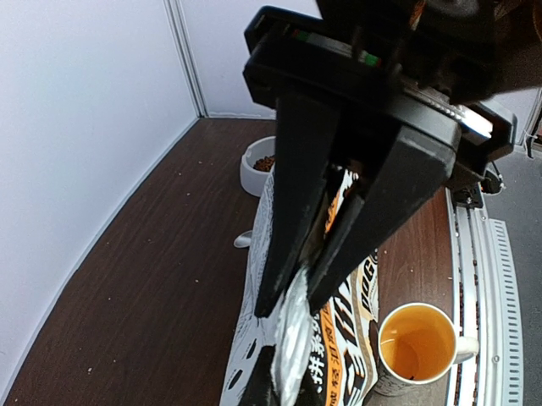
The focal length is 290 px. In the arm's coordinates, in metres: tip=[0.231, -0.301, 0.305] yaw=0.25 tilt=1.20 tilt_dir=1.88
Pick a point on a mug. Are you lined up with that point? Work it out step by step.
Mug: at (420, 346)
Where the gripper would land if it went straight down: (281, 359)
Error right in the picture ≈ 0.147 m
Error up in the picture ≈ 0.068 m
Picture right, in the arm's axes = (cos(yaw), sin(yaw)) = (cos(0.25), sin(0.25)) = (0.969, 0.247)
Picture up, in the arm's axes = (-sin(yaw), cos(yaw)) = (-0.247, 0.969)
Move = error right × picture right + error up × picture up = 0.147 × (0.969, 0.247) + 0.068 × (-0.247, 0.969) = (0.126, 0.102) m
New position = tip + move = (0.231, -0.301) + (0.126, 0.102) = (0.357, -0.199) m
Length of the move = √(0.126² + 0.102²) = 0.162 m
Lined up (within 0.02 m)? 0.162 ≥ 0.02, so no
